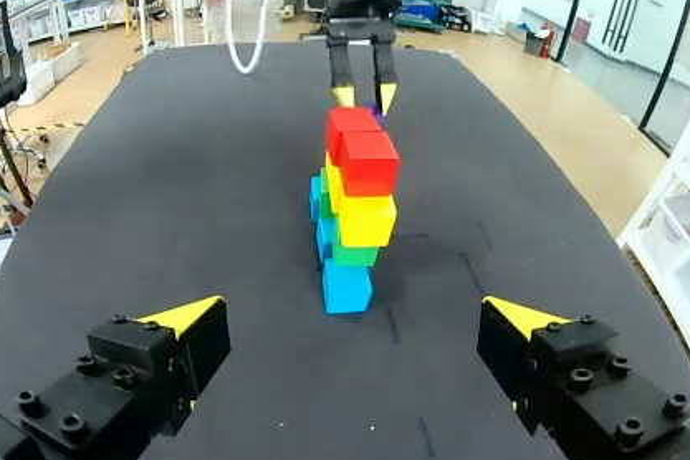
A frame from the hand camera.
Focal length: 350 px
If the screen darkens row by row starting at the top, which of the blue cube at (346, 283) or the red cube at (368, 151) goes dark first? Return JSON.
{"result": "the red cube"}
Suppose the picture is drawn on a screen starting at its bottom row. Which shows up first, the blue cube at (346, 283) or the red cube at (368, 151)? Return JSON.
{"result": "the blue cube"}
